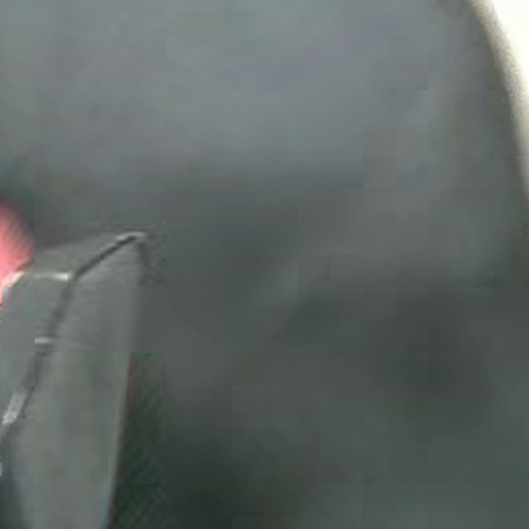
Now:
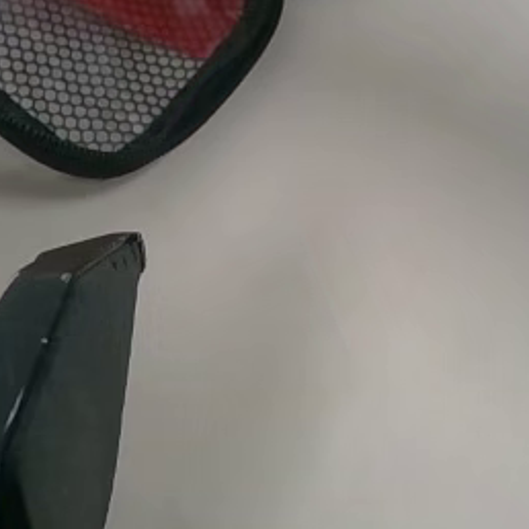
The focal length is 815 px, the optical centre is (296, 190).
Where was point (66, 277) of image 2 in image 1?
on the gripper
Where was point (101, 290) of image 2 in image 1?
on the gripper
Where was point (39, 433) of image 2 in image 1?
on the gripper
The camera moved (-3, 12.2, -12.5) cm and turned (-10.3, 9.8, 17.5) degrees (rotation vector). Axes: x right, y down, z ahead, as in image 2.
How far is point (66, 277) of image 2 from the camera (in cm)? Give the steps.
Match in image 1: it moves with the camera, so can't triangulate
Depth by eye ~ 7.7 cm
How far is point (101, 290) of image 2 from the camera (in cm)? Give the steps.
Match in image 1: it moves with the camera, so can't triangulate
Depth by eye ~ 8.4 cm
